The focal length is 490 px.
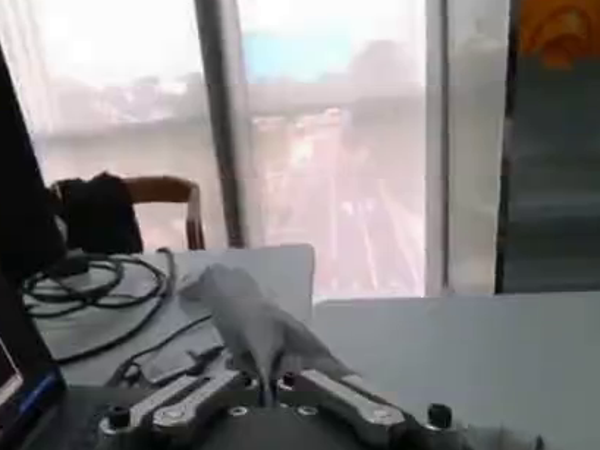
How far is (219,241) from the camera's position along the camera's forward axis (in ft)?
6.174

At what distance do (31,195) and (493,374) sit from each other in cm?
52.4

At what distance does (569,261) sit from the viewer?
4.992ft

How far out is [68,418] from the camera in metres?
0.408

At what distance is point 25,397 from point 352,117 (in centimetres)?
143.3

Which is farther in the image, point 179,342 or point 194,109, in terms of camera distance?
point 194,109

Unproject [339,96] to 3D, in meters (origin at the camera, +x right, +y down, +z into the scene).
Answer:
(0.124, -0.426, 1.652)

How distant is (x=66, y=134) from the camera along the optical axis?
1.819 meters

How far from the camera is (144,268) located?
75.7 cm

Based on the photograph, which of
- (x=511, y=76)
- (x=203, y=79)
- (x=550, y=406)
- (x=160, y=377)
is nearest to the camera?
(x=550, y=406)

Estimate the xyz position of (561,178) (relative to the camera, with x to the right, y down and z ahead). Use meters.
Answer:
(0.620, -0.111, 1.258)

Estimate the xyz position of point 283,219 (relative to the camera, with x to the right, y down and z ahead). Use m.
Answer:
(-0.066, -0.021, 1.813)

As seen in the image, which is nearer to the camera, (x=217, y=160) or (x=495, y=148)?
(x=495, y=148)

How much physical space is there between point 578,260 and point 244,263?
117.3cm

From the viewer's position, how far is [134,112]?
1.770 meters

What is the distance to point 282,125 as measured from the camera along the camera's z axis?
1.705 m

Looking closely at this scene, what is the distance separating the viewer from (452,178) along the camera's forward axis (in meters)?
1.446

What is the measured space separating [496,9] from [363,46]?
687mm

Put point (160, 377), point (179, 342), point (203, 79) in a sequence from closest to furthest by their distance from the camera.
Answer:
point (160, 377), point (179, 342), point (203, 79)

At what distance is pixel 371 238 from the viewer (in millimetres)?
1793

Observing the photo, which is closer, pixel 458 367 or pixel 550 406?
pixel 550 406

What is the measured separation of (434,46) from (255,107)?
59.1cm

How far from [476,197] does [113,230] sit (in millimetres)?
1103
